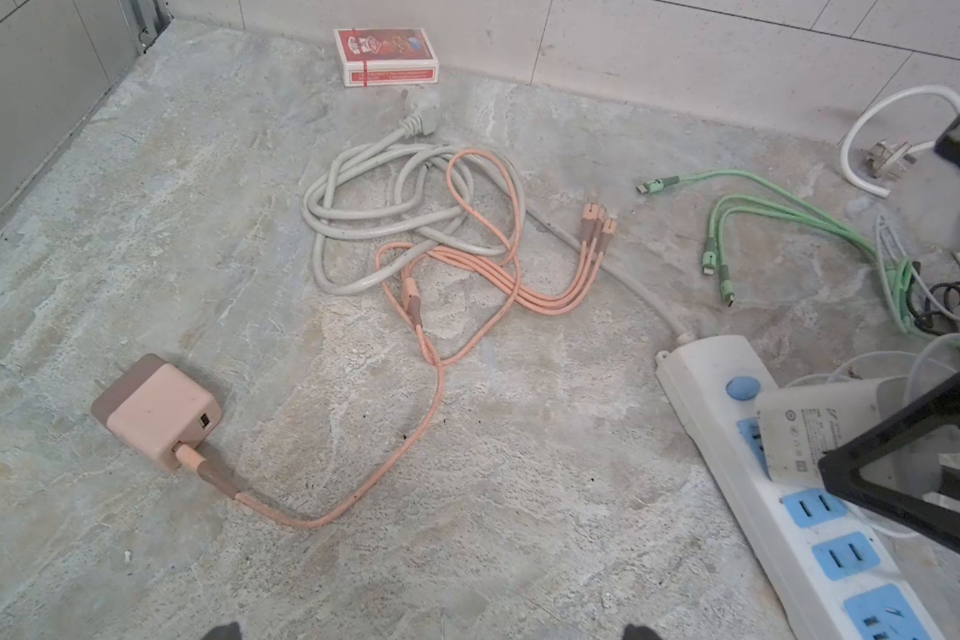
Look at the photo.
Question: Should I tell a person facing the camera to turn to their left from the plug to find the pink charger?
Answer: no

Question: Going straight to the plug from the pink charger, does the wrist move toward the image's left or right side?
Answer: right

